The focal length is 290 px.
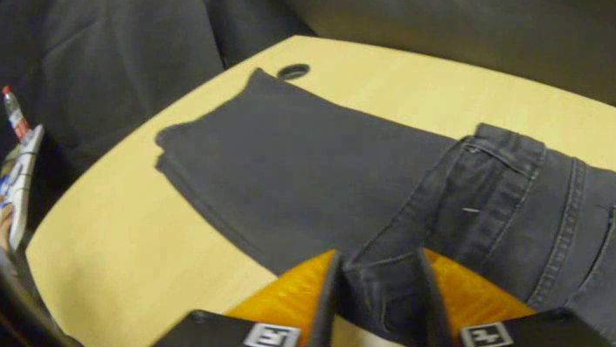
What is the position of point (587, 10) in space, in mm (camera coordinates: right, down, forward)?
(318, -216, 154)

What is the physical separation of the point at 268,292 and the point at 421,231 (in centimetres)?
11.4

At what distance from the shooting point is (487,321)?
2.75 inches

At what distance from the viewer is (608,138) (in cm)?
18.9

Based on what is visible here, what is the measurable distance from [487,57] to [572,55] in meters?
0.134

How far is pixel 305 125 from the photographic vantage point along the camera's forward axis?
0.299 m

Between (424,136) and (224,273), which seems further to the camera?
(424,136)

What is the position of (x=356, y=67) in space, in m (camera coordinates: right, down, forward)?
(0.070, -0.183, 0.402)

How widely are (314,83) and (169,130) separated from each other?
0.717 ft

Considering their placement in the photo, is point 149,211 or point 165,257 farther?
point 149,211

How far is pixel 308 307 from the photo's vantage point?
3.87 inches

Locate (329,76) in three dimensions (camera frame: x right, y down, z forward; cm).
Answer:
(2.8, -16.1, 39.7)

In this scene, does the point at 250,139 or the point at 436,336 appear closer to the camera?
the point at 436,336

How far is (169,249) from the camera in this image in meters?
0.227

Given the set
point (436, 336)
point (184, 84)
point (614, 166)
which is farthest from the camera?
point (184, 84)

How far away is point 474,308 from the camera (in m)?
0.080

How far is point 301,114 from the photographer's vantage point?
0.314 meters

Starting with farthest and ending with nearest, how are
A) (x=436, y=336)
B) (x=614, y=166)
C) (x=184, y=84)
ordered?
(x=184, y=84), (x=614, y=166), (x=436, y=336)

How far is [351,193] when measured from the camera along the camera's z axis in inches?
8.65

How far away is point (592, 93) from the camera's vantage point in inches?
8.98

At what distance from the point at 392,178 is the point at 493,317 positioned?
0.158 metres

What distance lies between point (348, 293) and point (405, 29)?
0.428 meters

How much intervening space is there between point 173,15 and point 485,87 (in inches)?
26.69
